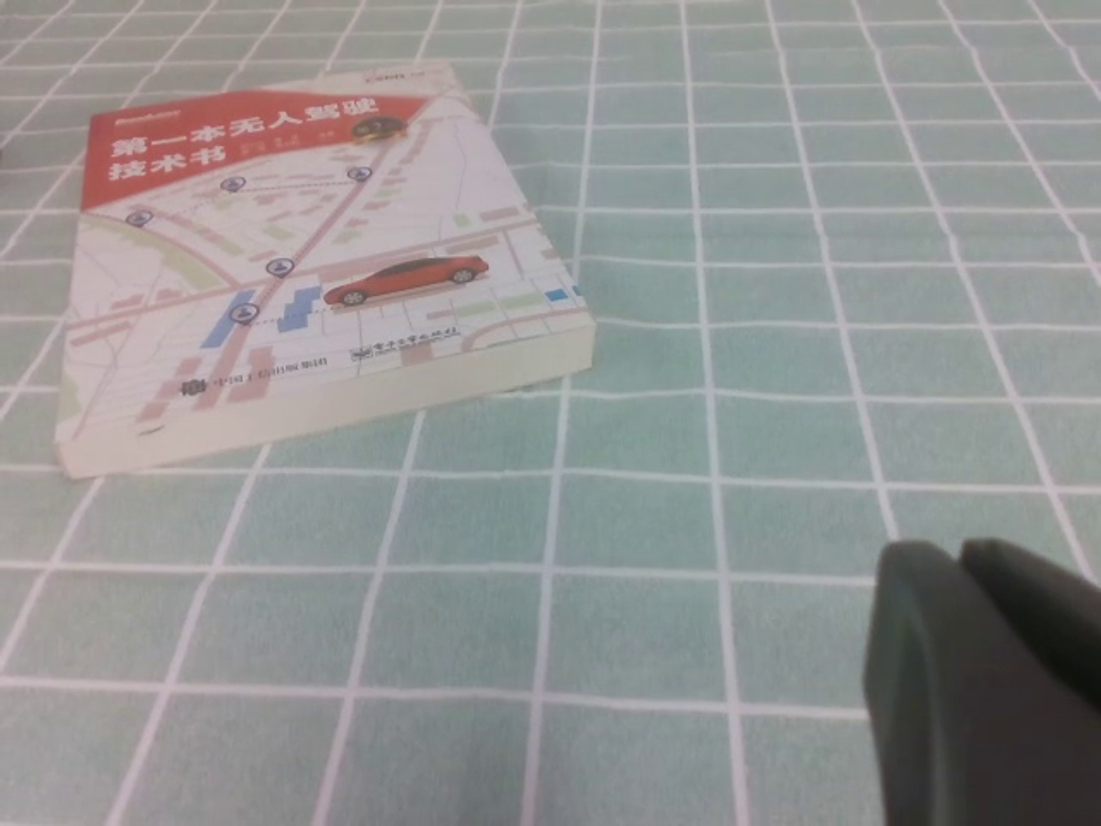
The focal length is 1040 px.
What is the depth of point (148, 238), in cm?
40.5
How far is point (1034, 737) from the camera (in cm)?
7.7
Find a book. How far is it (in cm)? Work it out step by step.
Position in the image: (295, 258)
Edge pixels: (70, 303), (527, 204)
Span in pixels = sqrt((527 - 70)^2 + (303 - 204)^2) = 468 px
Real span ≈ 17.1 cm
Distance from the camera = focal length * real span / span in pixels = 1040 * 17.1 / 468 = 38.0 cm
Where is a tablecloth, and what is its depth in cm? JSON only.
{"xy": [826, 258], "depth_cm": 39.5}
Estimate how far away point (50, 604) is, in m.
0.290
